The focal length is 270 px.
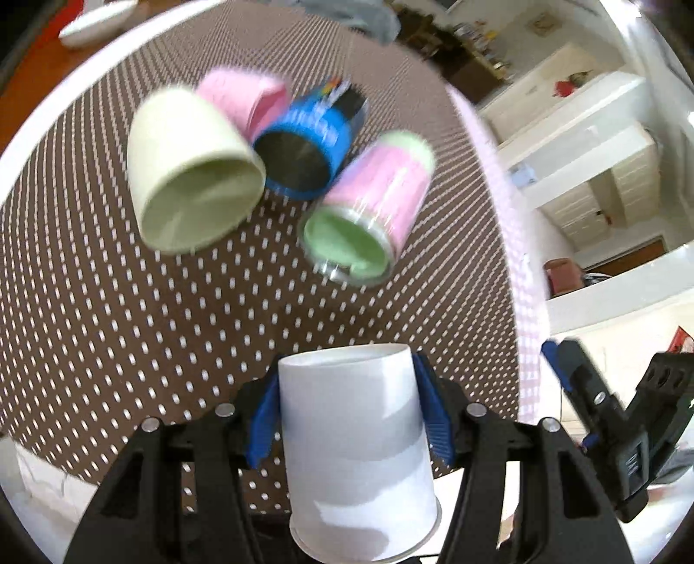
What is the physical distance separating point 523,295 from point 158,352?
1.340 feet

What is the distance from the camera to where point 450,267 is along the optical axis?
25.0 cm

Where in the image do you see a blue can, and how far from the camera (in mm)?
(308, 148), 137 mm

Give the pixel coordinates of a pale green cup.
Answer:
(191, 174)

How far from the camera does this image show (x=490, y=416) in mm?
70

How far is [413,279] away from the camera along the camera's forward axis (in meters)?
0.222

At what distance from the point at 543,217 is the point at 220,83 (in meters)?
4.082

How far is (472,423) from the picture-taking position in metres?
0.069

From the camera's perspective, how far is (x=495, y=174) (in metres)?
0.407

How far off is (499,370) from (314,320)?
0.213 metres

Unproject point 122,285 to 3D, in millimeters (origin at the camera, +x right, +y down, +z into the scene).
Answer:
(-133, -3, 115)

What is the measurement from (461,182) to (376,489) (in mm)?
358

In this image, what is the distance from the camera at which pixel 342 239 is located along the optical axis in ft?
0.501

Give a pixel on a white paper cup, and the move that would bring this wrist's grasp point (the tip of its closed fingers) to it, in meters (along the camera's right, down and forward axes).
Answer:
(358, 456), offset (0.003, 0.018, -0.058)

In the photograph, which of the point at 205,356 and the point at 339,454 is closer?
the point at 339,454

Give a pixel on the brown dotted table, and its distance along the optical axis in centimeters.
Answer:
(130, 326), 11.3 centimeters

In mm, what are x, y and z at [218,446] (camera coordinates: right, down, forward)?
(-35, 42, 57)

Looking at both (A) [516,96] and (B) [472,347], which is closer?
(B) [472,347]

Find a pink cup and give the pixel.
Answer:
(243,100)

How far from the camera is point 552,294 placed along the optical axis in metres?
2.431

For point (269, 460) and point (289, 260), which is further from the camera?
point (289, 260)

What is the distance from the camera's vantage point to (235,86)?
0.128 m
